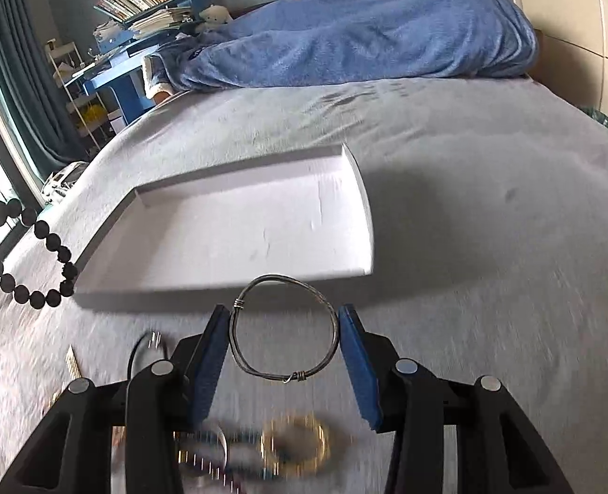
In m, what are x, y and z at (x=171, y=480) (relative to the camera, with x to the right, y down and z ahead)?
(-0.024, 0.046, 0.038)

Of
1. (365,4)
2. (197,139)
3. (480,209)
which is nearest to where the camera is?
(480,209)

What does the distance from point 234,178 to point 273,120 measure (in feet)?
0.81

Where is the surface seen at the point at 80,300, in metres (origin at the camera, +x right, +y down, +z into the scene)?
(-0.219, 0.055, 0.221)

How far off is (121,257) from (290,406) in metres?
0.26

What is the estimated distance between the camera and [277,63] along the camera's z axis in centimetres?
80.1

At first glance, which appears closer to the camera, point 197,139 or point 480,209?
point 480,209

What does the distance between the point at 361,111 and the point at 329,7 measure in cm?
69.8

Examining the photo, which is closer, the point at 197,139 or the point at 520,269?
the point at 520,269

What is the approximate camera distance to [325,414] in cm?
15.0

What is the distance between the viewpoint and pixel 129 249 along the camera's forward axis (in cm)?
30.2

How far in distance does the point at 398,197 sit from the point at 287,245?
12.7 centimetres

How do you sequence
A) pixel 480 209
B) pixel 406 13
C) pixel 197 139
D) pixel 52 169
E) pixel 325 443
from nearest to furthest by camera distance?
1. pixel 325 443
2. pixel 480 209
3. pixel 197 139
4. pixel 406 13
5. pixel 52 169

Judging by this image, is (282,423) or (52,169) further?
(52,169)

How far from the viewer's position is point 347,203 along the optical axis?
287 mm

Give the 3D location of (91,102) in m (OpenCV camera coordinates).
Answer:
(-1.585, -1.102, 1.547)

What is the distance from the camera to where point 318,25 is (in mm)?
795

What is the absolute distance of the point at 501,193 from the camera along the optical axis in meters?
0.26

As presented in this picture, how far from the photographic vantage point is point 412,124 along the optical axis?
1.403ft

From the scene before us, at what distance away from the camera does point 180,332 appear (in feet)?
0.69

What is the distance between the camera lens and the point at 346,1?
2.545ft

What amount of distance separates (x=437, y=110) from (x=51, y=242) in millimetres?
591

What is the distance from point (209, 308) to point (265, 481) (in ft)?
0.43
